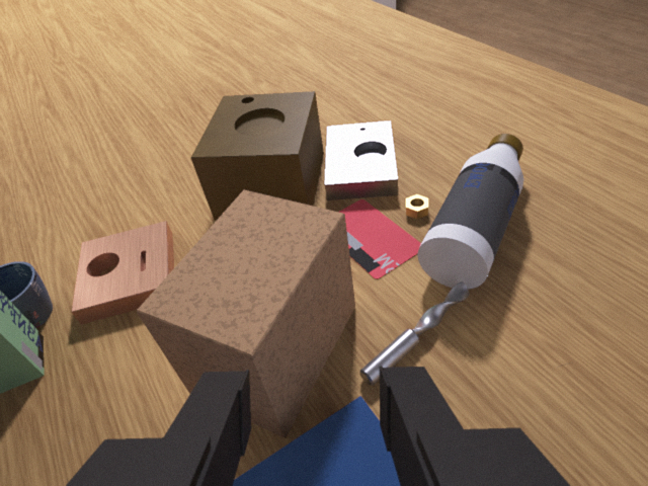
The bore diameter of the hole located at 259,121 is 5 cm.
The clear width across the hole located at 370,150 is 3 cm.
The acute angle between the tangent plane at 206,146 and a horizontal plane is 0°.
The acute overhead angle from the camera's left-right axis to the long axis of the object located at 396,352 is 41°.
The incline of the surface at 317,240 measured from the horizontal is 1°.
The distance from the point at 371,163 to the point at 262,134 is 11 cm.
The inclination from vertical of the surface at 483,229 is 55°.
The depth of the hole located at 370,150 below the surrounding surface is 1 cm.
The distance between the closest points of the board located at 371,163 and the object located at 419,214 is 2 cm.
